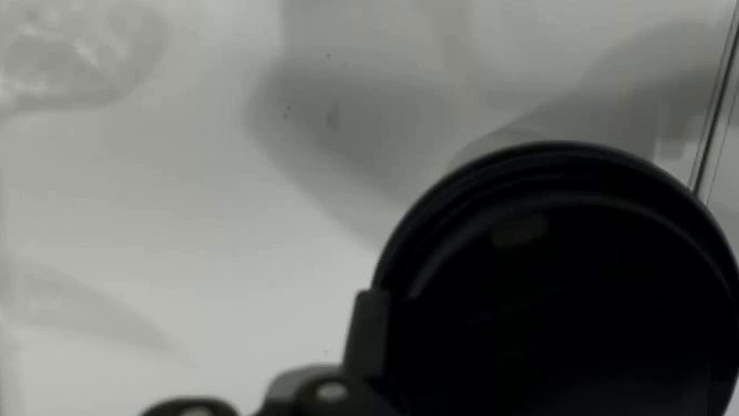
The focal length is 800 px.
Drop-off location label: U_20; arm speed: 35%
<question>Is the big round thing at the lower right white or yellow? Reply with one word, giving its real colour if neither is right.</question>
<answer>Black</answer>
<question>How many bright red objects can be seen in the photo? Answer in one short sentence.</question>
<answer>There are no bright red objects in view.</answer>
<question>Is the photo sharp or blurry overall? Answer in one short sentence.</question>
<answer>The photo is blurry overall.</answer>
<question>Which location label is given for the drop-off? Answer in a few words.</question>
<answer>Location U_20</answer>
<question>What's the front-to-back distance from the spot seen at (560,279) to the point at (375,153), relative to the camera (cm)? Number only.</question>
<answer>10</answer>
